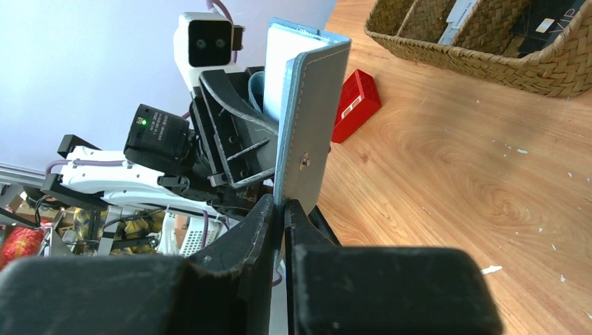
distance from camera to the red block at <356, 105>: 16.5 in
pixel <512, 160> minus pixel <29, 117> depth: -15.3 in
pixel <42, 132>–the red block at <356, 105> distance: 27.3 in
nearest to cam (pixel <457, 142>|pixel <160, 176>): pixel <457, 142>
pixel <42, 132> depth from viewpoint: 26.1 in
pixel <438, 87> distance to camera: 13.5 in
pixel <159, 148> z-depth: 12.0 in
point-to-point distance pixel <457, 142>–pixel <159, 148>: 12.0 in
